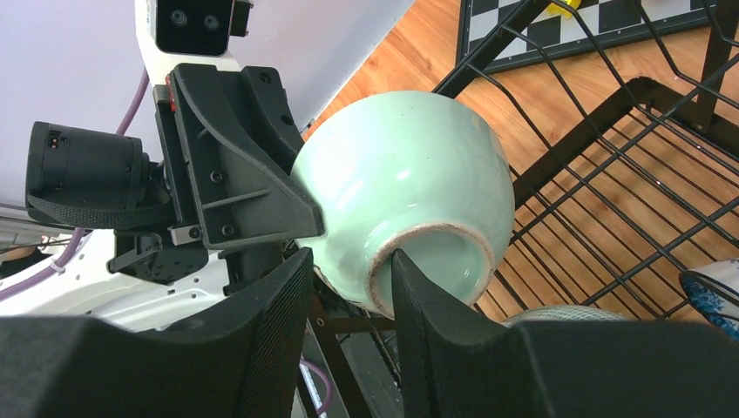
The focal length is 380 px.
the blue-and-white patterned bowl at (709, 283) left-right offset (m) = right by 0.231
